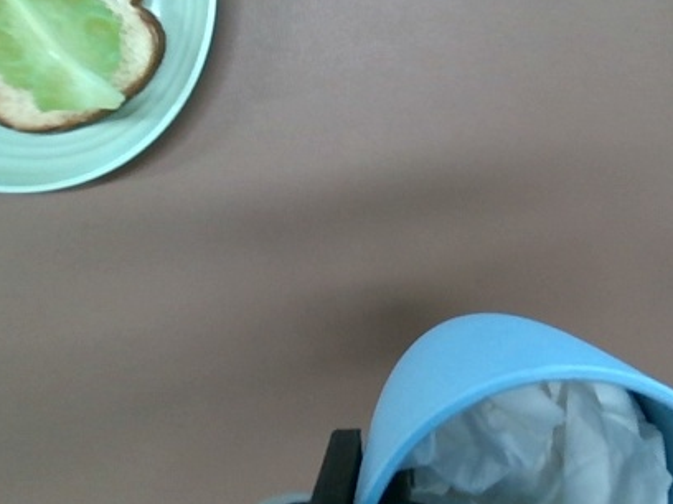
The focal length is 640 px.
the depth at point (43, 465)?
0.387 m

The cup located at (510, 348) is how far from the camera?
0.141 m

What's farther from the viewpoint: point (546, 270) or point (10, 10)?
Point (546, 270)

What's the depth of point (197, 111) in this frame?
0.334 m

